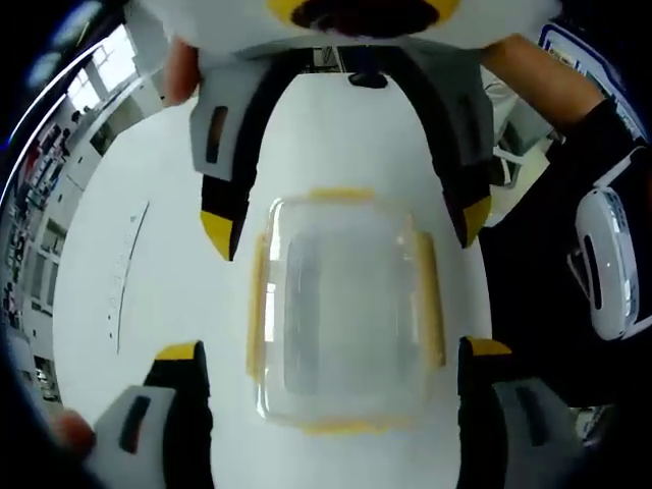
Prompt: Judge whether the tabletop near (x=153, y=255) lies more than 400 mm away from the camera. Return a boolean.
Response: False

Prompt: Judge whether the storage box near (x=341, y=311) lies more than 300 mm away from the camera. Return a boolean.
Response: False

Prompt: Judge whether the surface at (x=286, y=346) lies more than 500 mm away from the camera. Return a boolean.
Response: False

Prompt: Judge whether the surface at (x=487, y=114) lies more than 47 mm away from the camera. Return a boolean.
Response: True

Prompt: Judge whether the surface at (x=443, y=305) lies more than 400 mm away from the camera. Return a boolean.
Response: False

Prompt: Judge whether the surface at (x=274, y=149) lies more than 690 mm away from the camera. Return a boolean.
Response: False

